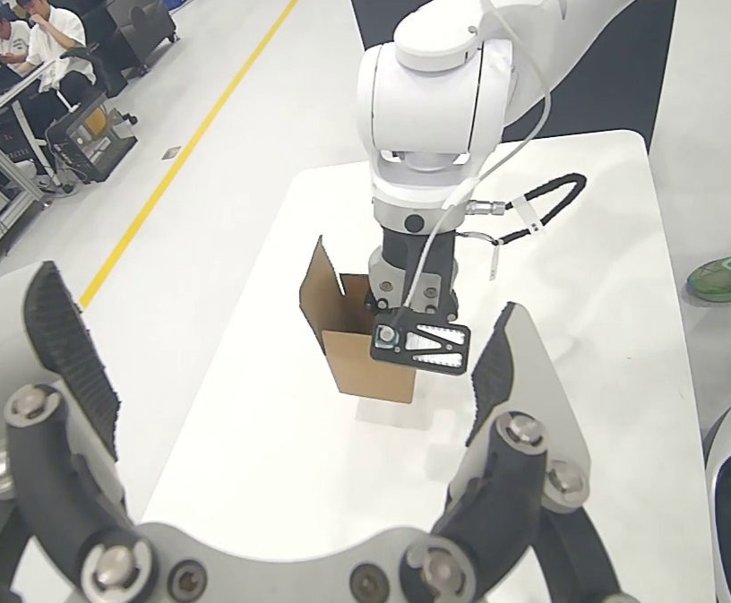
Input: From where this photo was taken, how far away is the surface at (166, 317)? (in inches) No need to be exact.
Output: 68 inches.
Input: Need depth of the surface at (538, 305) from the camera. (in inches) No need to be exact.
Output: 23 inches.
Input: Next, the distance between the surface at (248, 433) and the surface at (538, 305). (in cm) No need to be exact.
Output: 41 centimeters.
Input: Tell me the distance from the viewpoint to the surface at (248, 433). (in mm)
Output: 574 millimeters.
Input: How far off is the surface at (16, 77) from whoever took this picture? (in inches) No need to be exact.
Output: 93 inches.
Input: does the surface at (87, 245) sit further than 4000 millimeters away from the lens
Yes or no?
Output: No.
